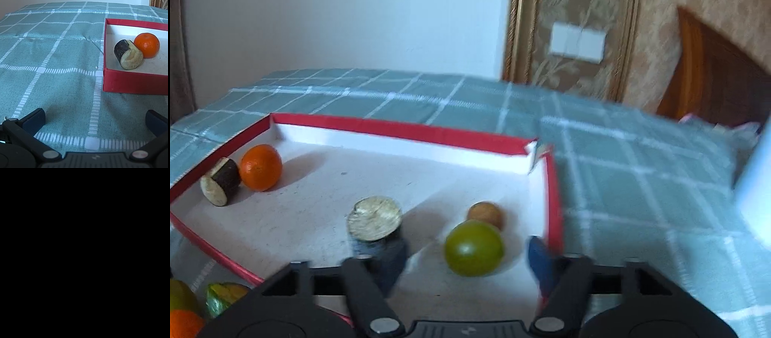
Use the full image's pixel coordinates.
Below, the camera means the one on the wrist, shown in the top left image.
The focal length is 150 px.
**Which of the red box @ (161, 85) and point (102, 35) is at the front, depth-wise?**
red box @ (161, 85)

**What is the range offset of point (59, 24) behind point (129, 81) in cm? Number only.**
20.4

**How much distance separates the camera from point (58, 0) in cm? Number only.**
74.4

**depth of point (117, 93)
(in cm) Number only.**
18.2

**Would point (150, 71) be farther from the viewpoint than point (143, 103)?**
Yes.

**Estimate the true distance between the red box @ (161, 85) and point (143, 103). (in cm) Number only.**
2.9

